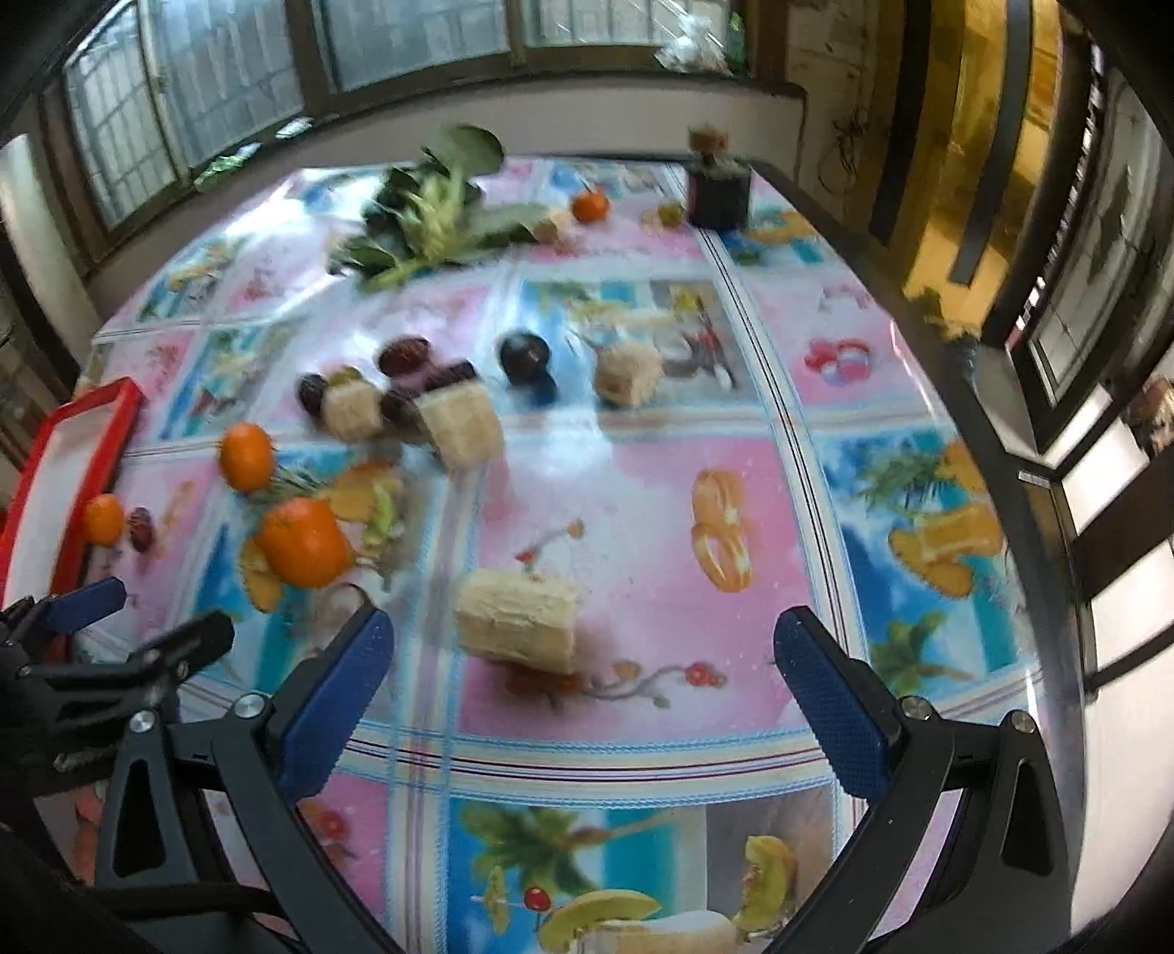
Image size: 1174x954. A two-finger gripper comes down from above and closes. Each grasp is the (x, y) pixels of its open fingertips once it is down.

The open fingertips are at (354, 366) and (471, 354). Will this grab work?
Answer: Yes

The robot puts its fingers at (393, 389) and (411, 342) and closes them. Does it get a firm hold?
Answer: Yes

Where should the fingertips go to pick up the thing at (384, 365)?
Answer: [[357, 368], [462, 360]]

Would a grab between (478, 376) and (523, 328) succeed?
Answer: No

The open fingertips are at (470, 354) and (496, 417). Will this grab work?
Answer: No

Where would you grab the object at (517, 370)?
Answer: [[492, 354], [569, 376]]

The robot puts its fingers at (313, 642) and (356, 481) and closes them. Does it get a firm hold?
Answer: Yes

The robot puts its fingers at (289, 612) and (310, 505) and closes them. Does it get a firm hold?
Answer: Yes

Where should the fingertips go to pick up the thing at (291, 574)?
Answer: [[274, 606], [355, 500]]

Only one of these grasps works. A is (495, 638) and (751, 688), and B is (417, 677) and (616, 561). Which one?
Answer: B

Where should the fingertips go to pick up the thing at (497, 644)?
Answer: [[506, 701], [542, 561]]

